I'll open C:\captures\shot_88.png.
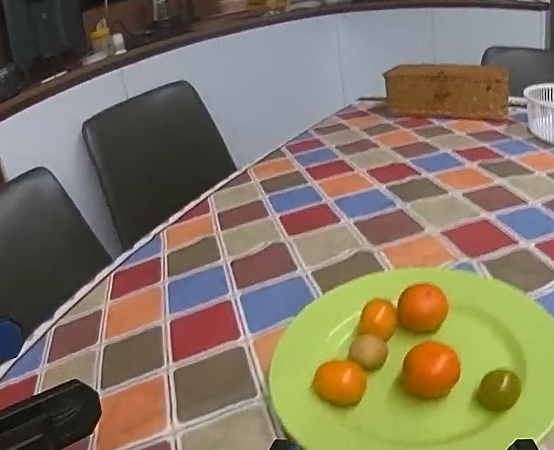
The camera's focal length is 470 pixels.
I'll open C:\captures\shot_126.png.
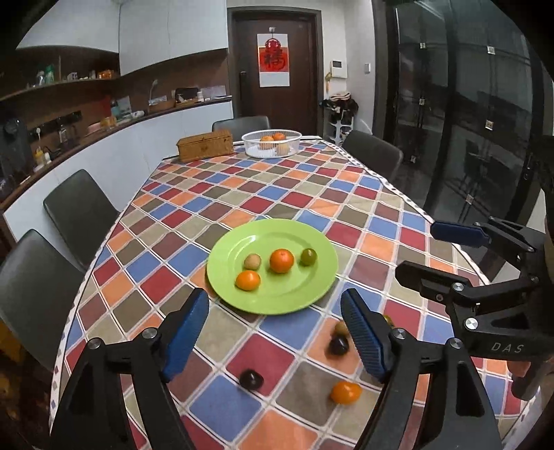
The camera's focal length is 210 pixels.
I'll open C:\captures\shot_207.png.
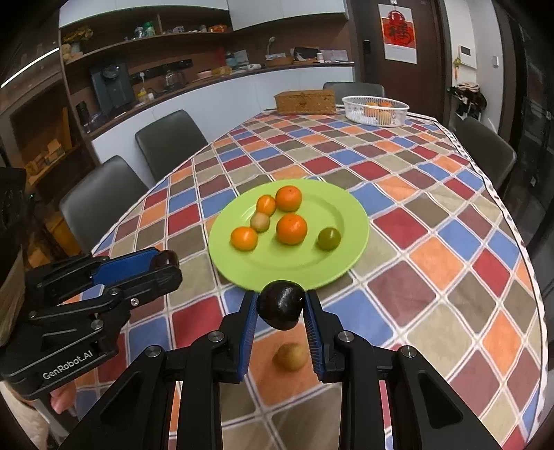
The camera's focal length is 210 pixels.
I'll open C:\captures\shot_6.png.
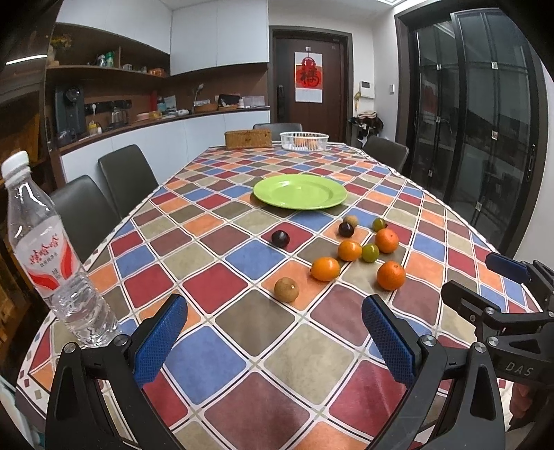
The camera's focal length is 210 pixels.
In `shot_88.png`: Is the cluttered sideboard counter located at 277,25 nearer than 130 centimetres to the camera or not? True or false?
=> False
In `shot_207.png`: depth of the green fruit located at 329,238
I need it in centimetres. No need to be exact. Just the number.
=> 25
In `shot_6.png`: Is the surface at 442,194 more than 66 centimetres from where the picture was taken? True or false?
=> True
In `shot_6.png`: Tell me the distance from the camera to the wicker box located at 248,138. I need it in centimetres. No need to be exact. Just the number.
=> 106
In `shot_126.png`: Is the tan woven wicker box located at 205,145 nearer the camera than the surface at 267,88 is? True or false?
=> True
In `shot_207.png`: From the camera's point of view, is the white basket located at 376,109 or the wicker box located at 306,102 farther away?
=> wicker box
